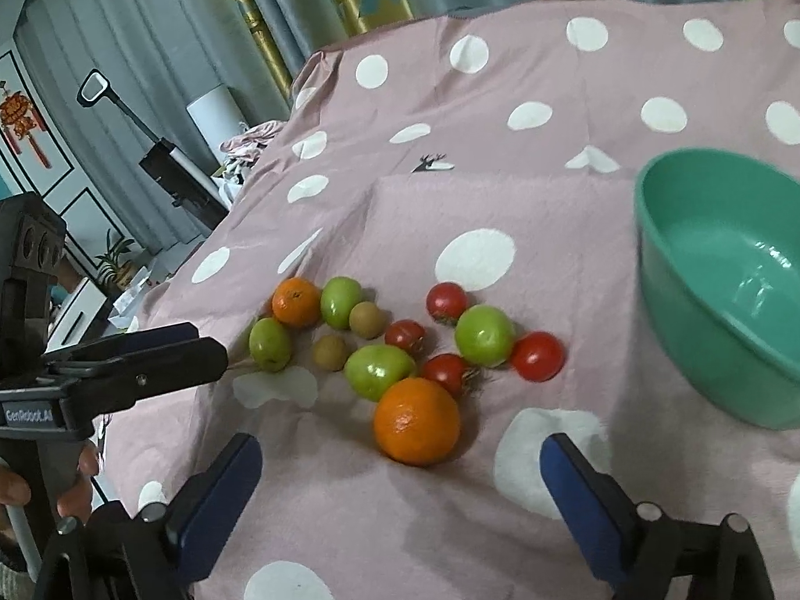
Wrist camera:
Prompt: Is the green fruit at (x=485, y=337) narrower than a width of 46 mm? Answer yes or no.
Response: yes

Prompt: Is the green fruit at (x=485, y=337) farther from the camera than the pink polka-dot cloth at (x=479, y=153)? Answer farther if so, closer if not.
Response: closer

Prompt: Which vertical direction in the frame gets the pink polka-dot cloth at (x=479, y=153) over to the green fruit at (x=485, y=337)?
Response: down

